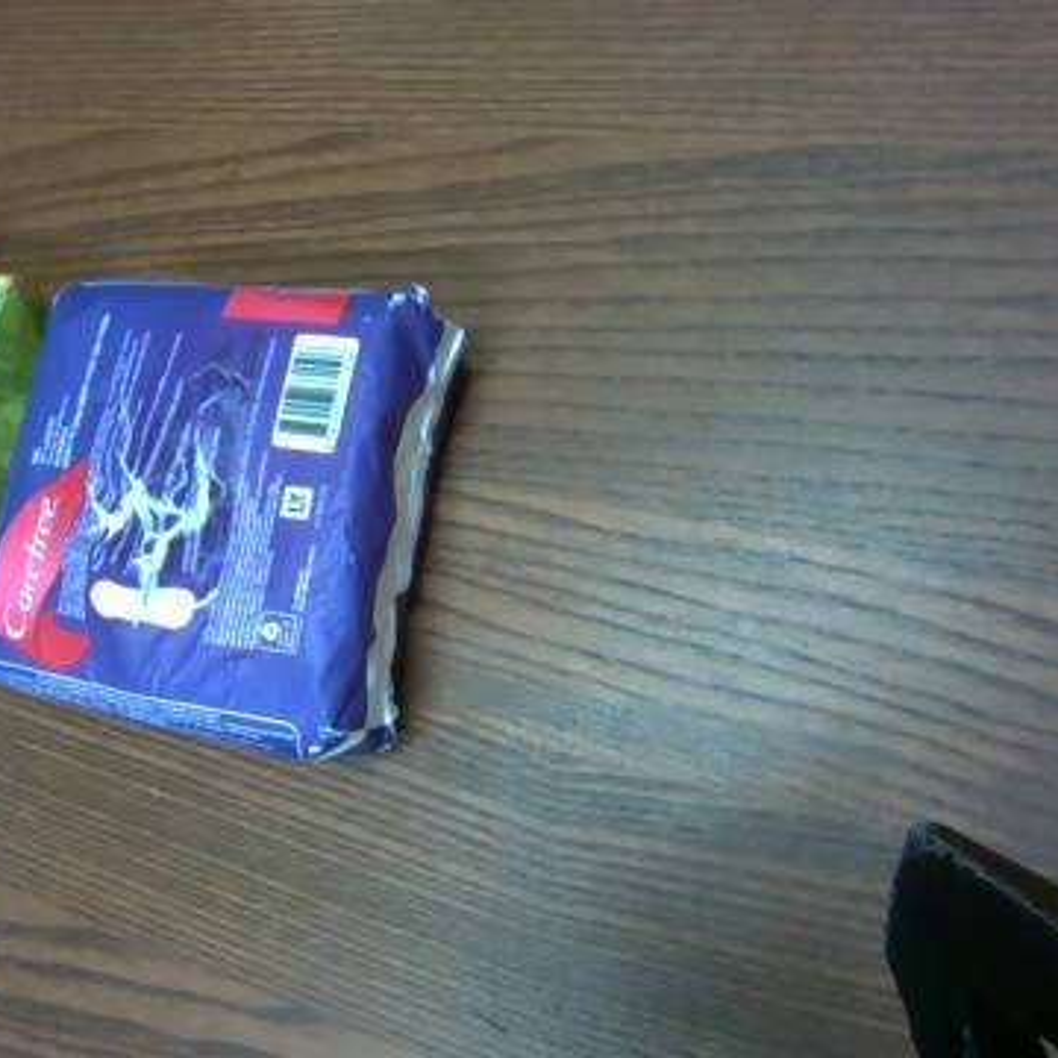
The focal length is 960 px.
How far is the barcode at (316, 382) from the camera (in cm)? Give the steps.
Actual size ≈ 3.2 cm
Endpoints: (303, 449), (326, 337)
Apparent size = √((326 − 303)² + (449 − 337)²) = 114 px
Distance = focal length × actual size / apparent size = 960 × 3.2 / 114 = 26.9 cm
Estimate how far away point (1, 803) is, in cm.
32.8
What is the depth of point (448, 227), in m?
0.320
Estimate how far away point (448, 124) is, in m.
0.329
